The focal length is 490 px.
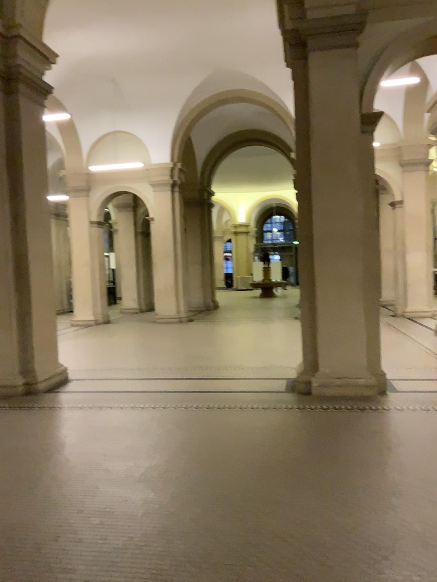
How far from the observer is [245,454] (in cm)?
388

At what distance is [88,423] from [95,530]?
203 centimetres

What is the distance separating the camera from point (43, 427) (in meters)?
4.70

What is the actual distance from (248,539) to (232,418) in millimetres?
2147

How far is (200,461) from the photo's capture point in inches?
148

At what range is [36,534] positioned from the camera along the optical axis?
9.19 ft

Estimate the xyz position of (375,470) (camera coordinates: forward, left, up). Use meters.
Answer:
(3.51, -1.14, -1.35)

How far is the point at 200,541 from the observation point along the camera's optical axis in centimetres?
267

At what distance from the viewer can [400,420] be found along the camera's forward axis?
15.1ft

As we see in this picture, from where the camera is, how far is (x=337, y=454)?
3830 mm

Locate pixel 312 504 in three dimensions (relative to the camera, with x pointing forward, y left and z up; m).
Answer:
(3.03, -0.59, -1.38)

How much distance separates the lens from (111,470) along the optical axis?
365 cm

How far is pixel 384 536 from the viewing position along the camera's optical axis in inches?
104

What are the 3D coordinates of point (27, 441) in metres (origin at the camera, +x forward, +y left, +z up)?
(4.36, 1.71, -1.41)
